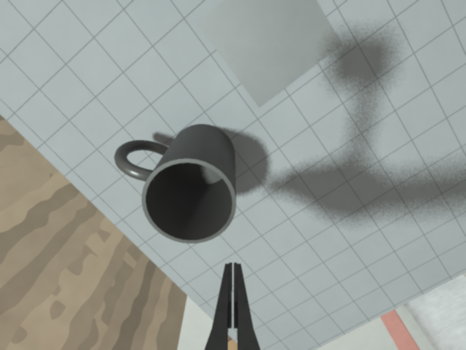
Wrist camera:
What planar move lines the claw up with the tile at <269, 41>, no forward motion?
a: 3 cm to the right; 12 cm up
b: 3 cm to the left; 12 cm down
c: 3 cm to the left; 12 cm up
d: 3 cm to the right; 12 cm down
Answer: a
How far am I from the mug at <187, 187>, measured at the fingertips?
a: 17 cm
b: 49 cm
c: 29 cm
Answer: a
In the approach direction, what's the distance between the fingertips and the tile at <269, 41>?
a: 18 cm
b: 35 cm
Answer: a
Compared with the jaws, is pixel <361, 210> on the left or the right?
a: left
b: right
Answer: b
